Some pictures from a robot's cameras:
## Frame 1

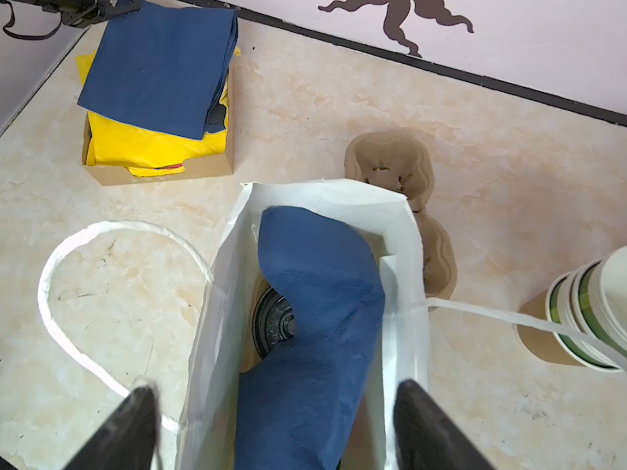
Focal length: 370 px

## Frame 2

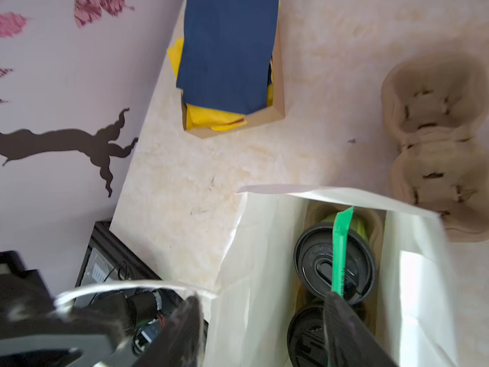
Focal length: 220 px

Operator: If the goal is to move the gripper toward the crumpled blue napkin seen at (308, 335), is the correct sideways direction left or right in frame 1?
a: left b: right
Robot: b
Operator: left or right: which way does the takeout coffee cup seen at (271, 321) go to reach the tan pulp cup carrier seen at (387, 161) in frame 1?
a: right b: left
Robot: a
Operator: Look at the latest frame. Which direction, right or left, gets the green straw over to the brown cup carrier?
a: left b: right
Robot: b
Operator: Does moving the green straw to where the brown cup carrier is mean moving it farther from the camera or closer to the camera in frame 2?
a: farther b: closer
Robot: a
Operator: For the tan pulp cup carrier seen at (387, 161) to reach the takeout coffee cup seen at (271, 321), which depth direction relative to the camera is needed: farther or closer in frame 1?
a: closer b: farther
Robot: a
